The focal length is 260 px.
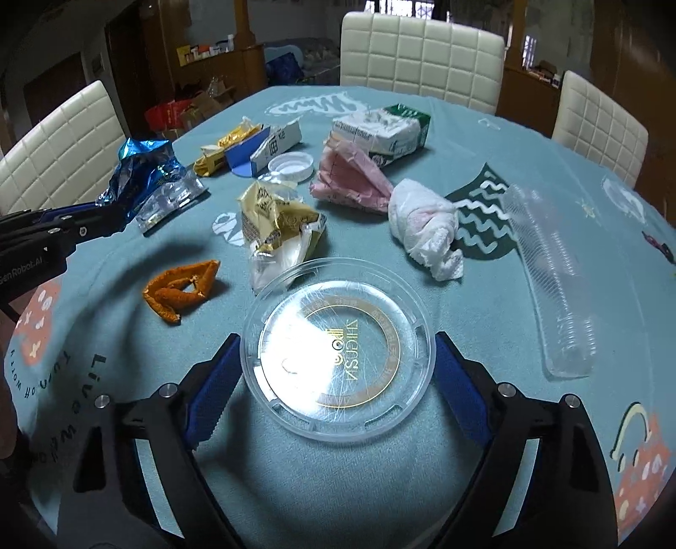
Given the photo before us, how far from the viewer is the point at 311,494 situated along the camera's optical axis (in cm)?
8.0

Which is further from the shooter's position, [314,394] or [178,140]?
[178,140]

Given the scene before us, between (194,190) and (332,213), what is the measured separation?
13.4cm

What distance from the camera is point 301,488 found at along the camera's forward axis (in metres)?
0.082

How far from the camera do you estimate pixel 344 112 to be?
334 millimetres

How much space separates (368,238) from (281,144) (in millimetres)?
145

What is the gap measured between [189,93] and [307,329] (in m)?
2.626

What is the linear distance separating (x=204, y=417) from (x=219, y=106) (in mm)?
2372

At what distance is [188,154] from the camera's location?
275 millimetres

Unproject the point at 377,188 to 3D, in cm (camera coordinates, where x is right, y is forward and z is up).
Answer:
(2.7, 16.8, 5.5)

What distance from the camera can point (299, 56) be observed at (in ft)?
6.673

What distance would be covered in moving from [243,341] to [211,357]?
26 millimetres

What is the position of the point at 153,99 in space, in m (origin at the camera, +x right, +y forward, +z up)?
(-1.965, 1.795, 1.835)

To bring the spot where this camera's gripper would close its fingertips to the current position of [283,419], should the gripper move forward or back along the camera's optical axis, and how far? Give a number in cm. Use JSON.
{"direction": "back", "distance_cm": 3.0}

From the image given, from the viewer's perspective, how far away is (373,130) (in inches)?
7.88

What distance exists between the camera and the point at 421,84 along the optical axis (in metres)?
0.481

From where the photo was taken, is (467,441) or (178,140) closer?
(467,441)

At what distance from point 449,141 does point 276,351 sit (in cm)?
30.5

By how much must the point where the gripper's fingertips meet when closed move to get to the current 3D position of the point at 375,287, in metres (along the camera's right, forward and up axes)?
(0.019, 0.005, 0.028)

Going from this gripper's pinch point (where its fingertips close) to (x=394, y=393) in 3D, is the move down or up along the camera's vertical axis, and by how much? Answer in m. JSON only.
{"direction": "down", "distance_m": 0.018}

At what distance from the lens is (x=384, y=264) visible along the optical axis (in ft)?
0.512

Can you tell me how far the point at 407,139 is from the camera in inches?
8.45

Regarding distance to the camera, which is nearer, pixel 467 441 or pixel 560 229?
pixel 467 441

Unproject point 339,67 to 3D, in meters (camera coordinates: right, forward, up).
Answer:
(0.025, 3.006, 3.027)

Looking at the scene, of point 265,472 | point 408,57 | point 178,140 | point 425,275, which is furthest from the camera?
point 408,57

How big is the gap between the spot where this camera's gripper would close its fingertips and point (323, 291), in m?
0.028

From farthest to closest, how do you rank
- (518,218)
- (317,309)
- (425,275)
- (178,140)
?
1. (178,140)
2. (518,218)
3. (425,275)
4. (317,309)
